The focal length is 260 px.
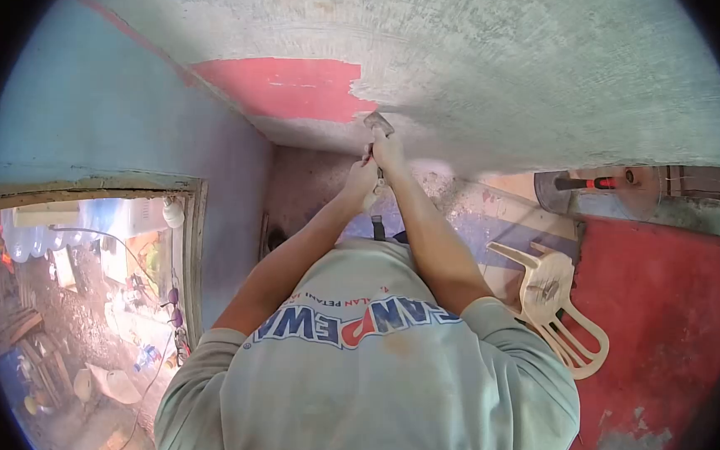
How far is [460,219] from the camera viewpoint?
4.582 ft

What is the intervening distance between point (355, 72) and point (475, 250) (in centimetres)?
129.1

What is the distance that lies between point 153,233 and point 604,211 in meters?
2.50

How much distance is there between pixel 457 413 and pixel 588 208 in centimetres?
180.7

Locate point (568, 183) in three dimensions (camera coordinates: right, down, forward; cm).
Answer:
(132.5, -29.2, 122.1)

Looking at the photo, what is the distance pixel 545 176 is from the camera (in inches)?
51.96

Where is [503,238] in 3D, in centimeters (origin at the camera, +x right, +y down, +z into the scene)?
(90.6, 7.5, 143.9)

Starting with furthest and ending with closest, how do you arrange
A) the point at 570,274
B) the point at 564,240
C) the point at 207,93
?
the point at 564,240 > the point at 570,274 > the point at 207,93

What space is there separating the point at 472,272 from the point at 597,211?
1655 millimetres

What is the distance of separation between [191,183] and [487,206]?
1.48m

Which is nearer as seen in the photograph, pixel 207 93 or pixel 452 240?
pixel 452 240

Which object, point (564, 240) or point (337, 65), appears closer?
point (337, 65)

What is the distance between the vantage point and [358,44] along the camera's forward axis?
336 millimetres

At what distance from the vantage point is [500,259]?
146.1 centimetres

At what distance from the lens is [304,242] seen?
41.5 cm

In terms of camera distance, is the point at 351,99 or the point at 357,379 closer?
the point at 357,379

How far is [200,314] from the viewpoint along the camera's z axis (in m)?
0.71

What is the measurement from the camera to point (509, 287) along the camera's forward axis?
144.0cm

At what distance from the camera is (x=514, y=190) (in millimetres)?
1335

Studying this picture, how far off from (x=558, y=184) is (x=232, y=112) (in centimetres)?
176.3

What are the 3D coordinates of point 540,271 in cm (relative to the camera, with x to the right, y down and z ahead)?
(87.8, 21.5, 100.5)

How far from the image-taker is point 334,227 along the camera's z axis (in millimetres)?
459

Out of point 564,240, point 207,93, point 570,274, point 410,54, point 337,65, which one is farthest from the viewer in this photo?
point 564,240
